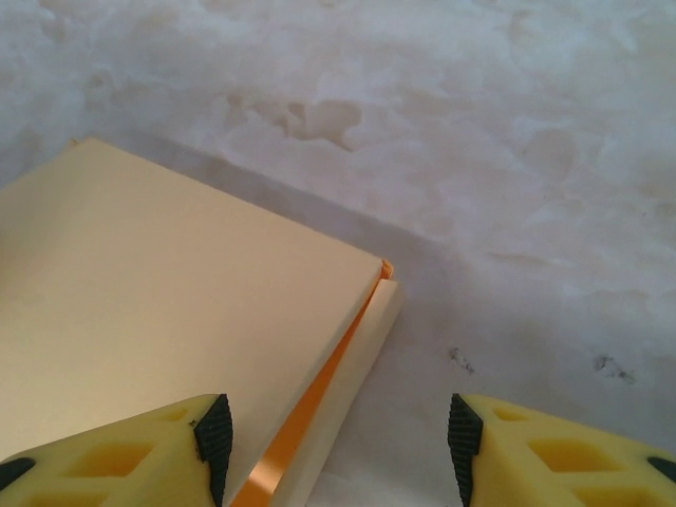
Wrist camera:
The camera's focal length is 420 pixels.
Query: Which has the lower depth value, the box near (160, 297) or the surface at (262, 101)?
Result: The closer one is the box near (160, 297).
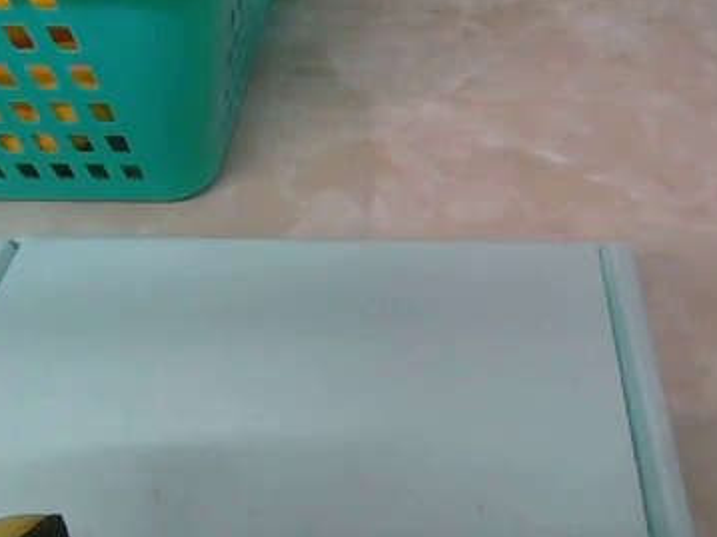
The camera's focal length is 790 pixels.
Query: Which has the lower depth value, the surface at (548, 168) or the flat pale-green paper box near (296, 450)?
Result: The closer one is the flat pale-green paper box near (296, 450).
